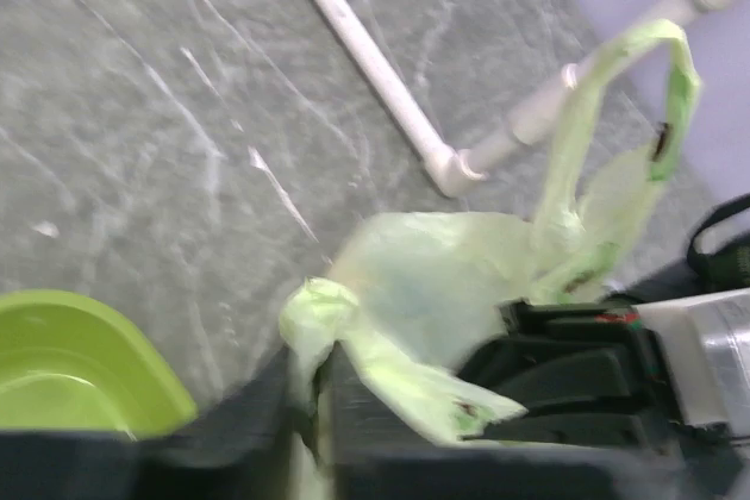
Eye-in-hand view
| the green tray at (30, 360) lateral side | left |
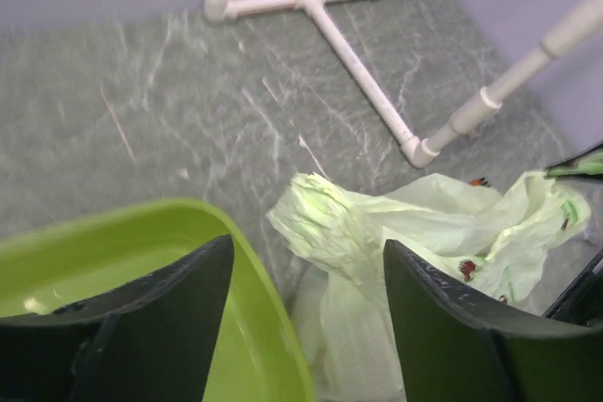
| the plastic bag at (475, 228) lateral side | right |
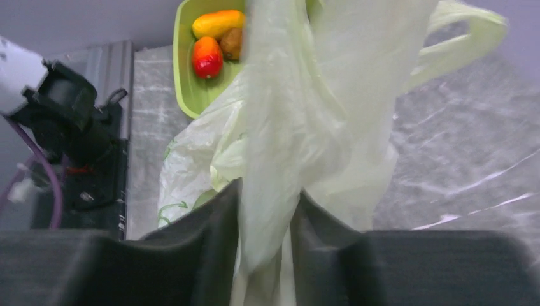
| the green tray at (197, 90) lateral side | left |
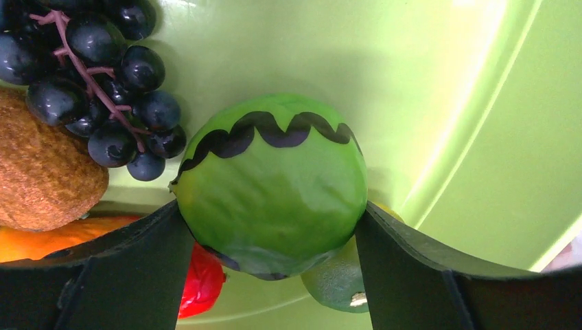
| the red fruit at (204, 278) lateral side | left |
